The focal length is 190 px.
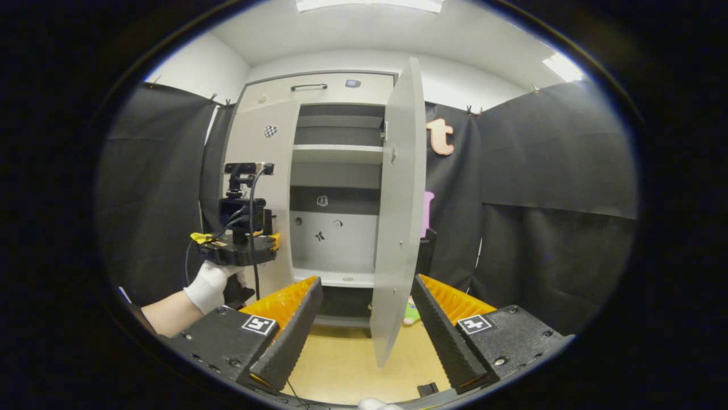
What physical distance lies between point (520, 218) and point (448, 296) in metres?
1.027

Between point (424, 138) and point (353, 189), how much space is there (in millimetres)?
568

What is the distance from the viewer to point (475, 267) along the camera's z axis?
3.457 feet

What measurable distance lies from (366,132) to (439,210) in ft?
2.211

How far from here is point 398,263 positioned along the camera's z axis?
0.740 ft

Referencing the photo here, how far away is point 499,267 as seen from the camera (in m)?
0.852

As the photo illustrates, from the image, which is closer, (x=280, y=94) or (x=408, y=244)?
(x=408, y=244)

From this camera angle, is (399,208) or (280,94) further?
(280,94)

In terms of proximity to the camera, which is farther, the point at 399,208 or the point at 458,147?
the point at 458,147

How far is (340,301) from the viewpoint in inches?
24.22

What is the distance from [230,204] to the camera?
21.8 centimetres

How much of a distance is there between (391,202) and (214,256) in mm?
286

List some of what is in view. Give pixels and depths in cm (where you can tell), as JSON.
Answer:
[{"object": "top drawer", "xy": [310, 87], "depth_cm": 41.9}, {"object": "small toy", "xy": [410, 313], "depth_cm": 67.1}, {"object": "grey shelf", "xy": [335, 154]}, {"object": "wooden floor", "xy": [341, 365]}]

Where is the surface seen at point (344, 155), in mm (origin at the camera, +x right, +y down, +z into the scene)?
(-61, -182, 524)

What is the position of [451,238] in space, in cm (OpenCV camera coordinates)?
(54.7, 20.8, 106.2)

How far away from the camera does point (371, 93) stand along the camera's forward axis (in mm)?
429

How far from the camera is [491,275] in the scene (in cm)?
90.5

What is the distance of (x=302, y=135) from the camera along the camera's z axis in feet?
2.205
